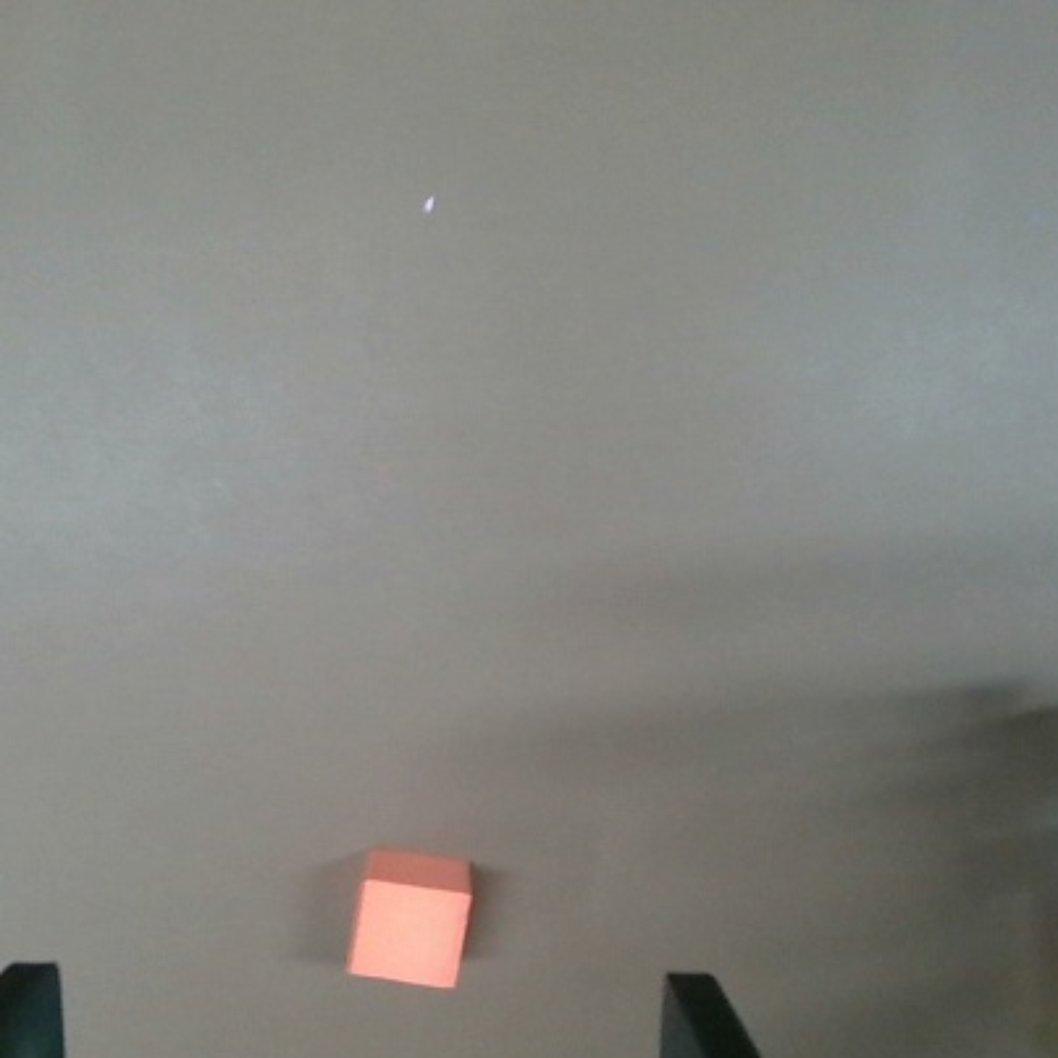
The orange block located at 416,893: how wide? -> I'd put it at 0.065 m.
